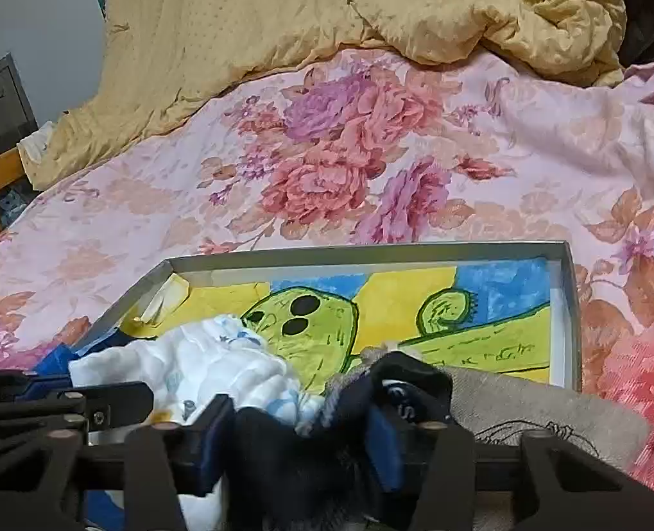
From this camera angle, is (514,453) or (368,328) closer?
(514,453)

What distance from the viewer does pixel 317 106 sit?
628 millimetres

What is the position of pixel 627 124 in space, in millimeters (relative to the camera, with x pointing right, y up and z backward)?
(244, 117, -318)

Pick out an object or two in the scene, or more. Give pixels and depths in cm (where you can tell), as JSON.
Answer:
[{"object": "shallow grey box", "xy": [567, 306]}, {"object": "floral bedspread", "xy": [359, 165], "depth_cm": 51.8}, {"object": "dark navy sock", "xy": [293, 478]}]

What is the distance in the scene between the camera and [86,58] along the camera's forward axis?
4.135ft

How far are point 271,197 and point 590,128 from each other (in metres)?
0.341

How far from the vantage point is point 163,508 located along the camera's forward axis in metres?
0.061

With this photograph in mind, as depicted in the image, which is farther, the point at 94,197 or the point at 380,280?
the point at 94,197

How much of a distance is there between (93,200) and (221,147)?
0.192 m

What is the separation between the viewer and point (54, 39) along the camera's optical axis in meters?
1.245

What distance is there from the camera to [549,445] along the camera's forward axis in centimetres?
8.3

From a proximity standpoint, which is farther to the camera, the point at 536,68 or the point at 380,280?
the point at 536,68

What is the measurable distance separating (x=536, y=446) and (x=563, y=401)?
0.291 ft

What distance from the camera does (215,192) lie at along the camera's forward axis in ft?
1.869

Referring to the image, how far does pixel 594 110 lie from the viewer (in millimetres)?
372

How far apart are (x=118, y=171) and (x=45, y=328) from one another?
33.8 centimetres

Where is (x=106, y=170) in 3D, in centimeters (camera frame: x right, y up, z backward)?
(-32.8, 14.7, -65.2)

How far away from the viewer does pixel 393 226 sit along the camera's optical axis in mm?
425
